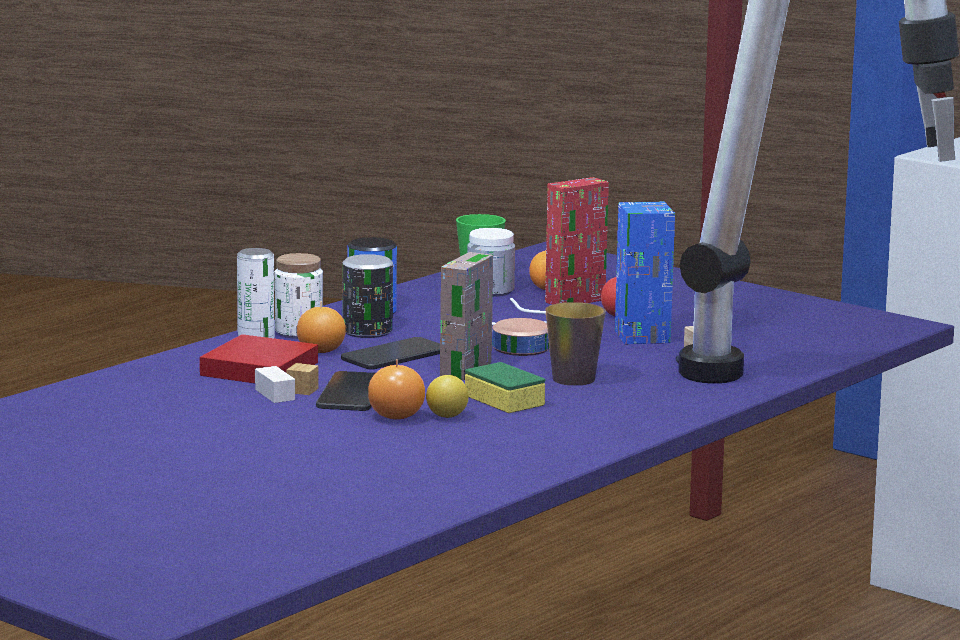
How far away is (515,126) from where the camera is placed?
7114mm

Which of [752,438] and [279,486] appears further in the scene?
[752,438]

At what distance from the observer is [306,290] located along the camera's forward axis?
3.85 metres

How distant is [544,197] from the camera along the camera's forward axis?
7.15 metres

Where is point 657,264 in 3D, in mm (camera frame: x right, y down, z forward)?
(258, -81, 3841)

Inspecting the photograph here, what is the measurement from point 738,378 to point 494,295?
1.789 ft

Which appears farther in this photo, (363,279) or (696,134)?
(696,134)

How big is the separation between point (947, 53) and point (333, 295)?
13.518ft

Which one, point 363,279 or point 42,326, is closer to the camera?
point 363,279

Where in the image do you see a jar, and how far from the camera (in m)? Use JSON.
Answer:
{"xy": [296, 290], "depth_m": 3.846}

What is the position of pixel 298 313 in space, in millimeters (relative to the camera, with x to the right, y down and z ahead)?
(-265, -9, 3856)

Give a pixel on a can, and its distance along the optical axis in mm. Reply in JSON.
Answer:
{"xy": [255, 292], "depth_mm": 3812}

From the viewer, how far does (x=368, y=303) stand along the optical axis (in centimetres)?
386.2

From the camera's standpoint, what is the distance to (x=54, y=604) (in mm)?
2863

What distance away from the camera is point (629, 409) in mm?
3564

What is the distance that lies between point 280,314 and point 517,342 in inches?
14.01

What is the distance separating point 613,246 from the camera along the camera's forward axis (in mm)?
7140

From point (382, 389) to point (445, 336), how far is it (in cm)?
22.9

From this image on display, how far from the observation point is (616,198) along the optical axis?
7.10 m
